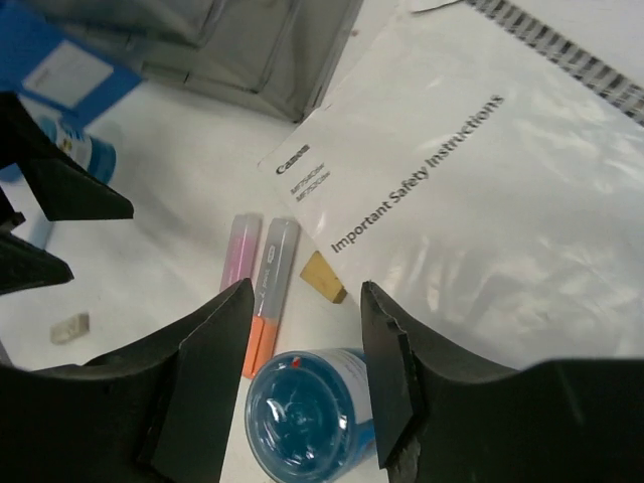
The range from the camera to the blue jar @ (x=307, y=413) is 18.8 centimeters.
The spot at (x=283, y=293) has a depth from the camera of 28.7 centimeters.
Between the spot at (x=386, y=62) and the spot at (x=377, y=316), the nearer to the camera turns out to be the spot at (x=377, y=316).
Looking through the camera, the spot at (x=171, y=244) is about 36.8 centimeters away.
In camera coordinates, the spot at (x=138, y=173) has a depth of 41.8 centimeters.
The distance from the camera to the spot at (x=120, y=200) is 31.0 centimeters.
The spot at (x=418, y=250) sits 24.6 centimeters from the camera.
